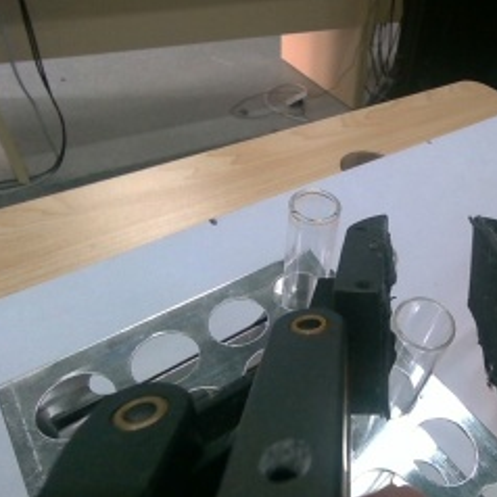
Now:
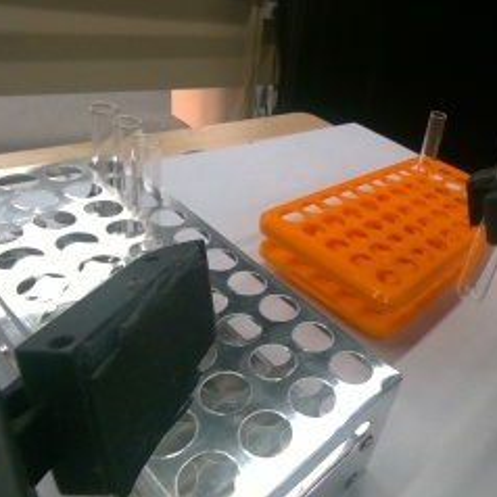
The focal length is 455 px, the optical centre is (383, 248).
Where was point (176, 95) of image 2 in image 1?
[286, 39]
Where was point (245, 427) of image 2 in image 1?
out of view
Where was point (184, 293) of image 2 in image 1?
on the gripper
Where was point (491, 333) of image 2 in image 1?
out of view
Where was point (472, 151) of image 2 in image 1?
out of view
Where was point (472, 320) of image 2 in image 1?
out of view
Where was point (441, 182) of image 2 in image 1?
out of view
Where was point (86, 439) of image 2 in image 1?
on the gripper
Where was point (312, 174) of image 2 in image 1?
out of view
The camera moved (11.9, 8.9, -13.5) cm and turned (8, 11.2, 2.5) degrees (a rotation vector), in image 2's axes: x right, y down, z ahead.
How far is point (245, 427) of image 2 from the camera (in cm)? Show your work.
Match in image 1: out of view, so can't triangulate
Estimated depth ≈ 16.1 cm
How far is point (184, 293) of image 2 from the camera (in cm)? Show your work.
Match in image 1: it moves with the camera, so can't triangulate
Estimated depth ≈ 7.9 cm
